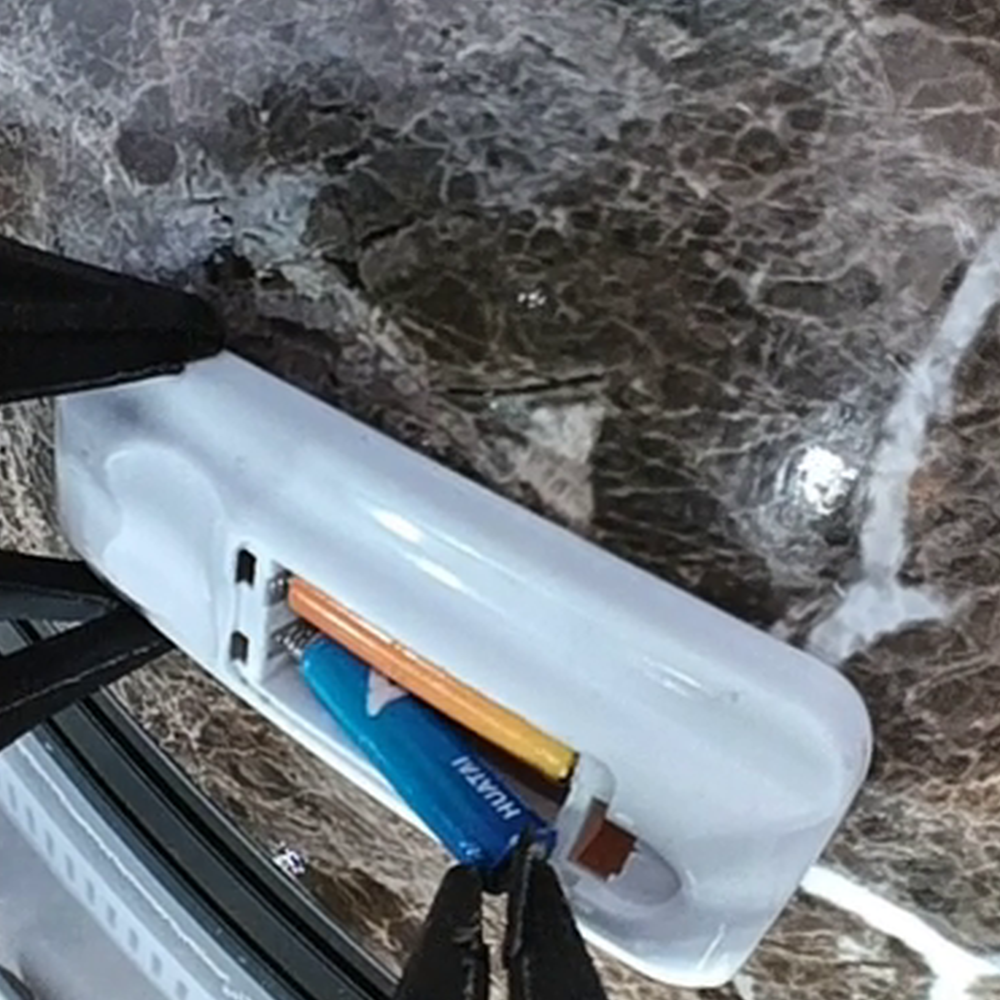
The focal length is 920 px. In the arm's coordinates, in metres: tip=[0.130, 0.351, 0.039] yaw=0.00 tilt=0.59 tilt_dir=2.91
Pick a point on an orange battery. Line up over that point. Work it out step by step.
Orange battery: pixel (378, 650)
Spot straight below the gripper: (618, 765)
Offset right in the image ≈ -0.024 m
Offset up in the image ≈ 0.020 m
Image right, in the arm's axes = (cos(yaw), sin(yaw)) = (cos(0.00), sin(0.00)) = (1.000, 0.000)
Image up, in the arm's axes = (-sin(yaw), cos(yaw)) = (0.000, 1.000)
Move = offset right * image right + offset up * image up = -0.024 * (1.000, 0.000) + 0.020 * (0.000, 1.000) = (-0.024, 0.020) m
Target = tip + move = (0.130, 0.351) + (-0.024, 0.020) = (0.106, 0.371) m
Length of the move = sqrt((-0.024)^2 + 0.020^2) = 0.031 m
Lined up to begin with (within 0.02 m)? 0.031 >= 0.02, so no
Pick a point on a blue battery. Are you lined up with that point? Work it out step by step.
Blue battery: pixel (421, 753)
Spot straight below the gripper: (618, 765)
Offset right in the image ≈ -0.016 m
Offset up in the image ≈ 0.010 m
Image right, in the arm's axes = (cos(yaw), sin(yaw)) = (cos(0.00), sin(0.00)) = (1.000, 0.000)
Image up, in the arm's axes = (-sin(yaw), cos(yaw)) = (0.000, 1.000)
Move = offset right * image right + offset up * image up = -0.016 * (1.000, 0.000) + 0.010 * (0.000, 1.000) = (-0.016, 0.010) m
Target = tip + move = (0.130, 0.351) + (-0.016, 0.010) = (0.114, 0.361) m
Length of the move = sqrt((-0.016)^2 + 0.010^2) = 0.019 m
Lined up (within 0.02 m)? 0.019 < 0.02, so yes
